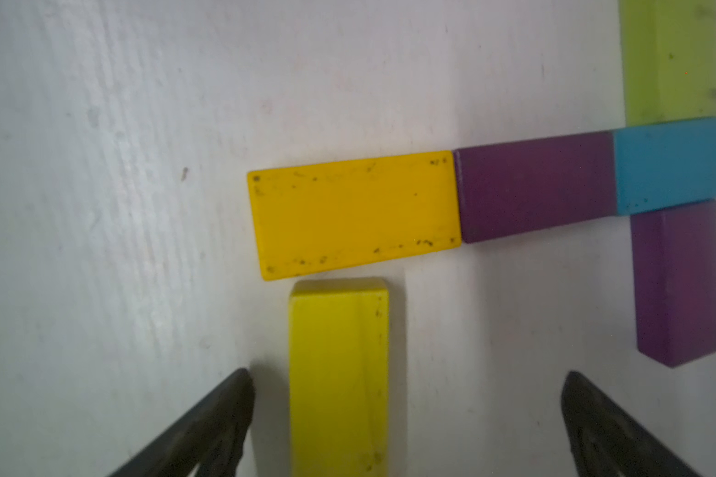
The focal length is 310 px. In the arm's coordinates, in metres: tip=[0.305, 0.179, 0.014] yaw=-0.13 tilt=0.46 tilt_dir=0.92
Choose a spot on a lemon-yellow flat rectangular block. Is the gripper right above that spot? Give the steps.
Lemon-yellow flat rectangular block: pixel (339, 382)
Going straight down, the gripper lands at: (392, 365)
Gap right in the picture: about -0.019 m
Gap up in the picture: about 0.005 m, ignoring height (the point only appears below the landing spot because of the viewpoint)
Picture right, in the arm's axes = (cos(yaw), sin(yaw)) = (cos(-0.13), sin(-0.13)) = (0.992, -0.130)
Picture up, in the arm's axes = (-sin(yaw), cos(yaw)) = (0.130, 0.992)
Move = gap right * picture right + gap up * picture up = -0.019 * (0.992, -0.130) + 0.005 * (0.130, 0.992) = (-0.018, 0.007) m
Target = tip + move = (0.305, 0.179) + (-0.018, 0.007) = (0.287, 0.186) m
Length of the move = sqrt((-0.018)^2 + 0.007^2) = 0.019 m
Lined up (within 0.02 m)? 0.019 < 0.02, so yes
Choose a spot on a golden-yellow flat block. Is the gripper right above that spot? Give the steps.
Golden-yellow flat block: pixel (353, 214)
Going straight down, the gripper lands at: (392, 365)
Gap right in the picture: about -0.015 m
Gap up in the picture: about 0.051 m
Picture right, in the arm's axes = (cos(yaw), sin(yaw)) = (cos(-0.13), sin(-0.13)) = (0.992, -0.130)
Picture up, in the arm's axes = (-sin(yaw), cos(yaw)) = (0.130, 0.992)
Move = gap right * picture right + gap up * picture up = -0.015 * (0.992, -0.130) + 0.051 * (0.130, 0.992) = (-0.008, 0.053) m
Target = tip + move = (0.305, 0.179) + (-0.008, 0.053) = (0.297, 0.232) m
Length of the move = sqrt((-0.008)^2 + 0.053^2) = 0.054 m
Lined up (within 0.02 m)? 0.054 >= 0.02, so no
